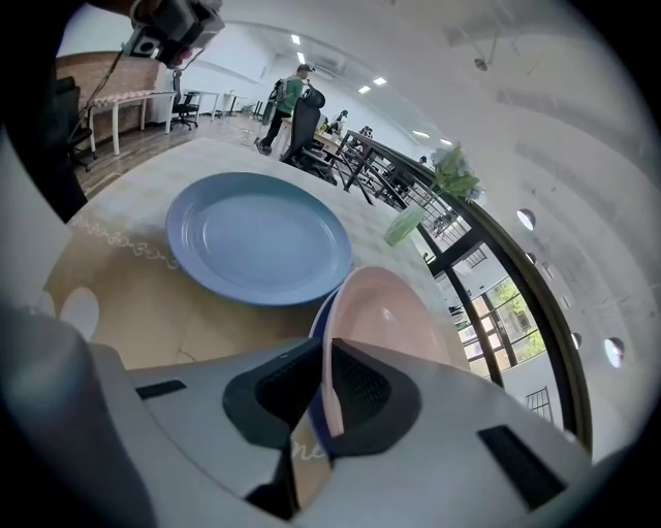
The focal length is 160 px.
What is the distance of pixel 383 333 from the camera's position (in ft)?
0.565

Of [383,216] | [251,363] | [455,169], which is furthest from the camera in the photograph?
[383,216]

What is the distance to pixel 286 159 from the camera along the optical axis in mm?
1166

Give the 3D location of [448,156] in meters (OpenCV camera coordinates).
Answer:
(0.269, -0.239, 0.259)

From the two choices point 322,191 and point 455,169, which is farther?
point 322,191

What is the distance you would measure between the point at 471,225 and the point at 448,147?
324 mm

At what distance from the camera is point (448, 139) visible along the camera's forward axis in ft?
9.528

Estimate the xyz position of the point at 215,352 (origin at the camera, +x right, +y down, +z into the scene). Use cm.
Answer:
(-9.8, 7.8, 10.6)

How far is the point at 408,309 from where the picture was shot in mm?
201

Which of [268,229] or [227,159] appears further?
[227,159]

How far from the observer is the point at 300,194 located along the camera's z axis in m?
0.286

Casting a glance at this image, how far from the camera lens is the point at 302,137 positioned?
1.138m

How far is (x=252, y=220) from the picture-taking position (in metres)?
0.222

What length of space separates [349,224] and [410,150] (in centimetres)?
551.8

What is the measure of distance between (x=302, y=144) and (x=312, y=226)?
4.512ft

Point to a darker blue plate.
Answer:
(322,315)

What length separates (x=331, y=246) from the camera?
24.9 cm

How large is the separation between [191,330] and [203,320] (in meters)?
0.015
